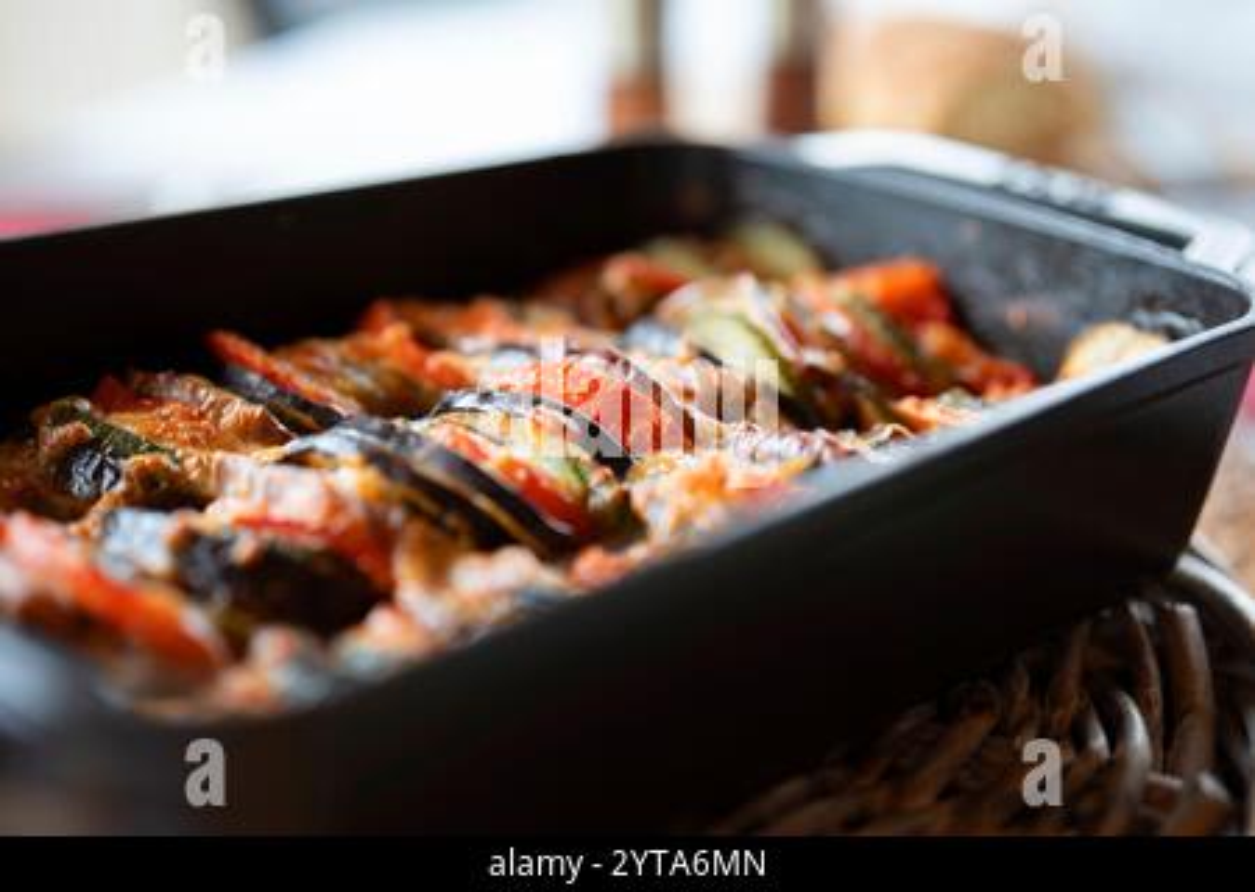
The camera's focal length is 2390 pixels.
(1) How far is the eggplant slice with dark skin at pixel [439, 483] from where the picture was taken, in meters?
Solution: 0.492
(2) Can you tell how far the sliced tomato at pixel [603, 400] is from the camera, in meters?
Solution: 0.558
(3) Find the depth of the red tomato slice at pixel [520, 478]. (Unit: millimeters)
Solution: 515
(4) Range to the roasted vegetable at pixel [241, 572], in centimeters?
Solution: 47.0
